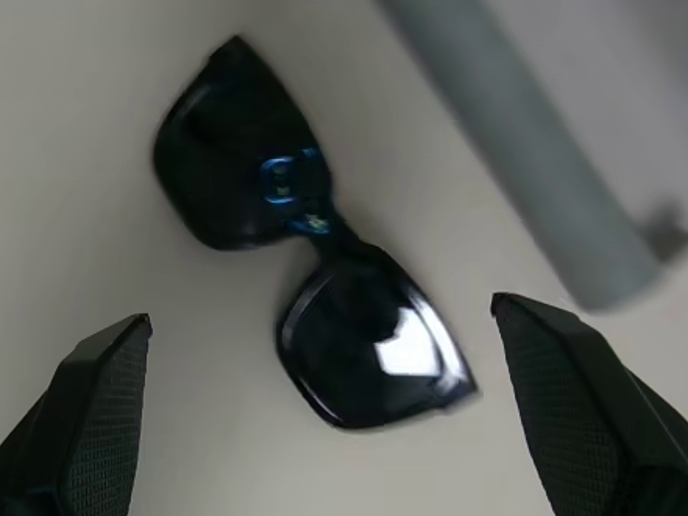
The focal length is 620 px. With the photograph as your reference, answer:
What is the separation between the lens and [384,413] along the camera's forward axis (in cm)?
22.4

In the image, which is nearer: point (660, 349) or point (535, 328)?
point (535, 328)

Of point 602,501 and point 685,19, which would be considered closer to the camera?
point 602,501

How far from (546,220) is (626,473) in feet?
0.597

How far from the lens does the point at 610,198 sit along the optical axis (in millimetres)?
254

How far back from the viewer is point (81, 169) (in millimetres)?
210

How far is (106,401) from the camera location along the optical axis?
3.77 inches

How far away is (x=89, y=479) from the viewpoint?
8.5cm

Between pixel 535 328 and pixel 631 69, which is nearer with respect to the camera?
pixel 535 328

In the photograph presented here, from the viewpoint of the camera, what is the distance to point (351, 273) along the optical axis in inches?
8.66

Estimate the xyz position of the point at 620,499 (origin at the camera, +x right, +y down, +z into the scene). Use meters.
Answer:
(0.036, 0.032, 0.082)

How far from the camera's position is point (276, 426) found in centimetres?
21.6

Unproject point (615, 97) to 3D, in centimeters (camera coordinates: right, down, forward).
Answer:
(10.9, -6.5, 26.7)

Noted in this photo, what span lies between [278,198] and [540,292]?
109mm

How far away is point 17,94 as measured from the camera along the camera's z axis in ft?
0.683

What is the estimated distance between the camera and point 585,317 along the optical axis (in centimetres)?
25.2

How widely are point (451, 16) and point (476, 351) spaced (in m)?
0.131

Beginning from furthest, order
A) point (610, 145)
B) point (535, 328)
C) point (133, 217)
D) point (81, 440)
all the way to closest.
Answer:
point (610, 145)
point (133, 217)
point (535, 328)
point (81, 440)

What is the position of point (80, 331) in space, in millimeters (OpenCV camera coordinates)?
(-91, 25, 202)

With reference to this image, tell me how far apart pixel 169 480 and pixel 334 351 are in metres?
0.073

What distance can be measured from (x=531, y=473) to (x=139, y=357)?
0.177 metres

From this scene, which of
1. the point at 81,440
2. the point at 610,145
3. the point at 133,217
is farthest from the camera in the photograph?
the point at 610,145

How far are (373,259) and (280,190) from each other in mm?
42
